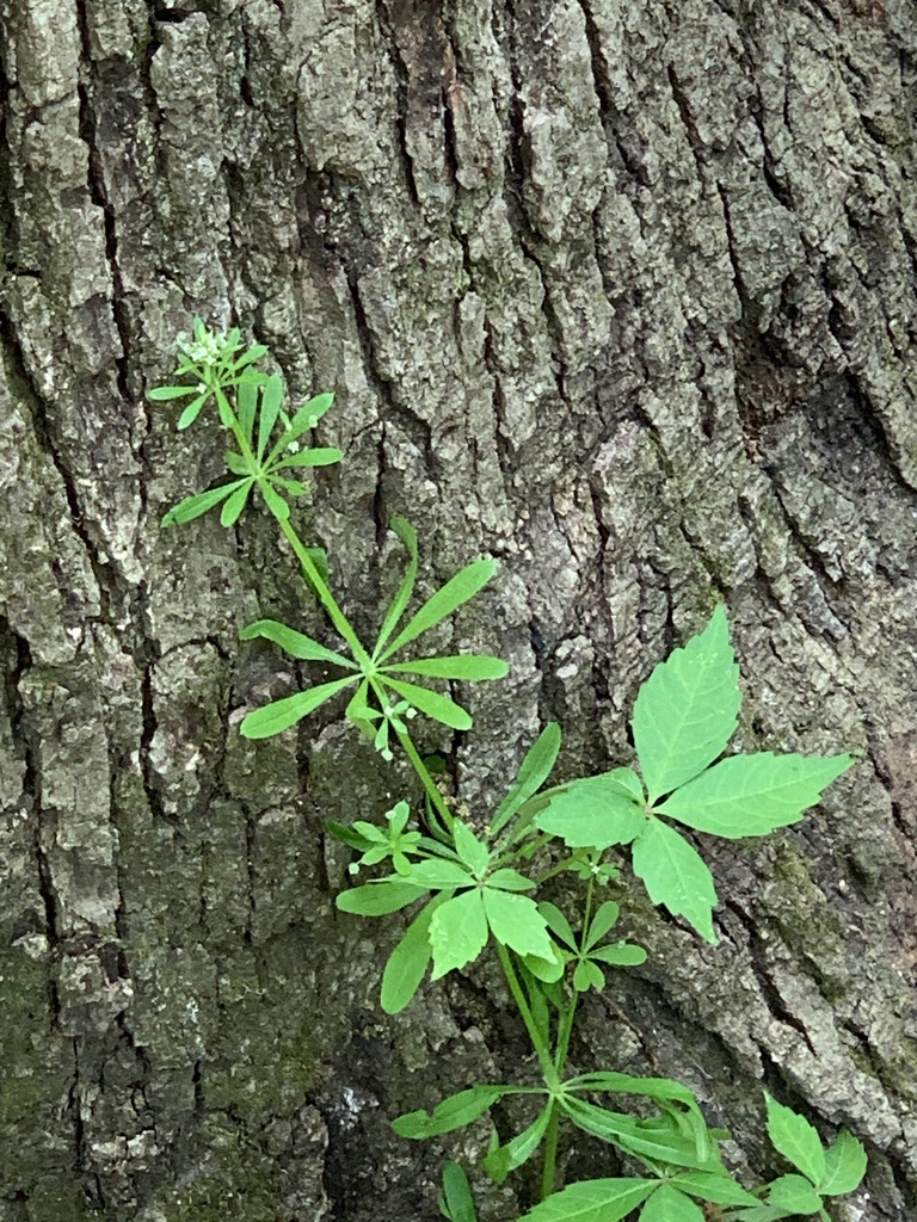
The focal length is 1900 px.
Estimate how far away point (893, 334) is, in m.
0.55
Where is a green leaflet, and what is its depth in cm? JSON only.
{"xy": [754, 794], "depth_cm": 45.1}
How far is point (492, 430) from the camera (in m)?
0.49
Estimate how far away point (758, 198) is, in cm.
51.0
